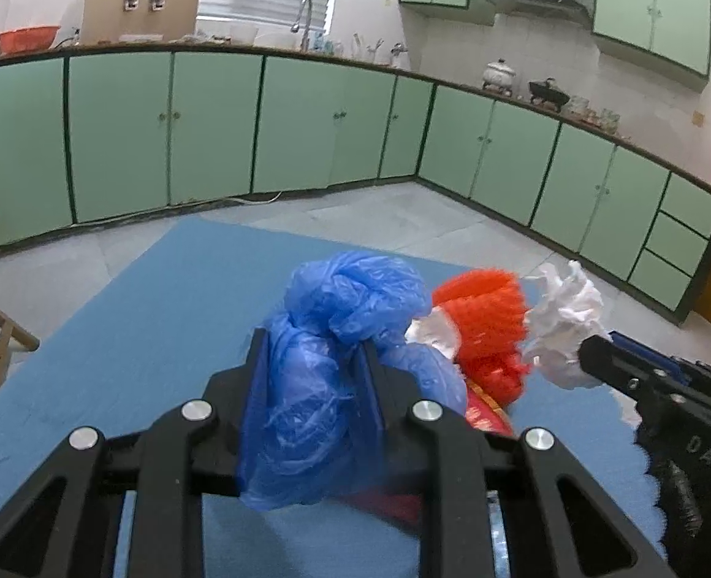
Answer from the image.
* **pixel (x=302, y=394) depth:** 0.097 metres
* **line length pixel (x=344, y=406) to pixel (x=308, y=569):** 0.154 metres
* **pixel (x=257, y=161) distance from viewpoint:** 1.702 metres
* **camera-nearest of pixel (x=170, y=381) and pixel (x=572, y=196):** pixel (x=170, y=381)
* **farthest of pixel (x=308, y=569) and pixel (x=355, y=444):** pixel (x=308, y=569)
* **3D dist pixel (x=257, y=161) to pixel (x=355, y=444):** 1.796 metres
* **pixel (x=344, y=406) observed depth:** 0.098 metres
